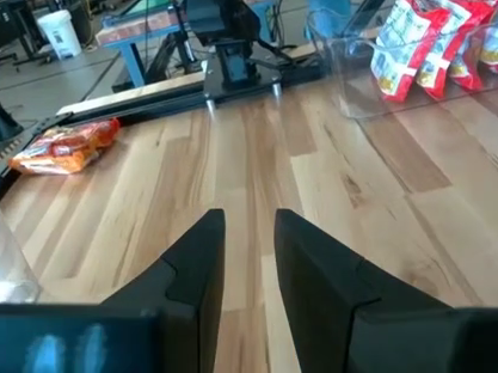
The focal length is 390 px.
How much does the wrist need to advance for the fingertips to be even with the packet at pixel (416, 19)? Use cm. 35.8 cm
For the next grasp on the packet at pixel (416, 19), shift left or shift right? right
Should the arm shift up or down, in the image from its camera, to be aimed at the packet at pixel (416, 19)? up
